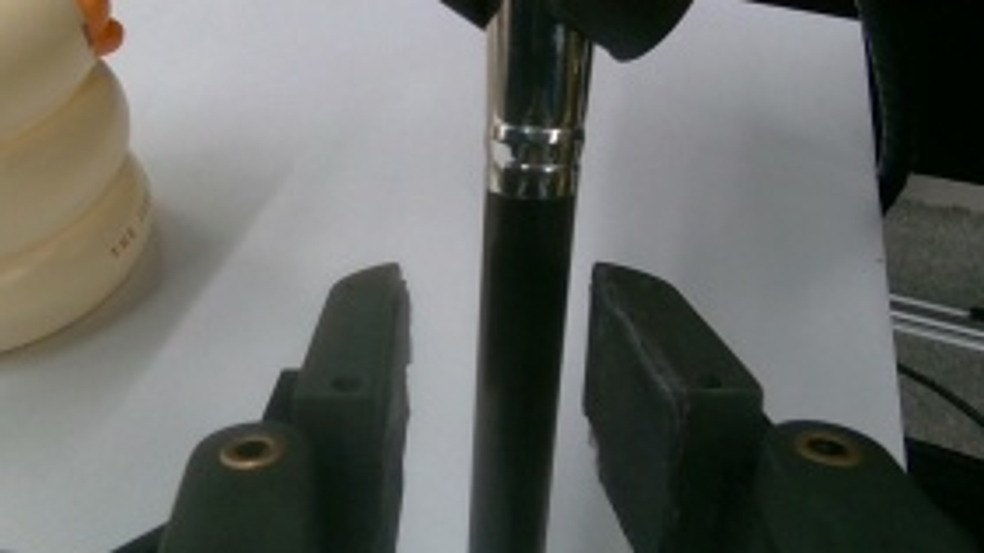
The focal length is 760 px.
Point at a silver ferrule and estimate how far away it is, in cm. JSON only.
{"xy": [541, 50], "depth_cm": 8.9}
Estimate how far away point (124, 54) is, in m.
0.359
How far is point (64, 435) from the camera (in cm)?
20.5
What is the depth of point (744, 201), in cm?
29.3
